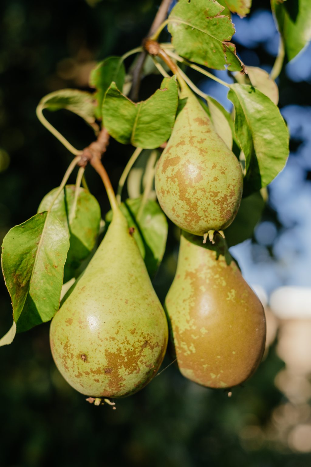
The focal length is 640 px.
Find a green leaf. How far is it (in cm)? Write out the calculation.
Position in the image: (258, 136)
Edges: (249, 86), (267, 184)
Span in the image = √((267 − 249)² + (184 − 86)²) = 100 px
Real span ≈ 5.8 cm
Depth = focal length × real span / span in the image = 640 × 5.8 / 100 = 37.1 cm
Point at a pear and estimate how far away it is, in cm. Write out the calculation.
Position in the image: (111, 321)
Edges: (101, 395), (120, 210)
Span in the image = √((120 − 101)² + (395 − 210)²) = 186 px
Real span ≈ 10.2 cm
Depth = focal length × real span / span in the image = 640 × 10.2 / 186 = 35.1 cm
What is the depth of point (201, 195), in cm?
33.9
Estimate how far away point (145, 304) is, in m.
0.360
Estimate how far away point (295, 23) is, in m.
0.402
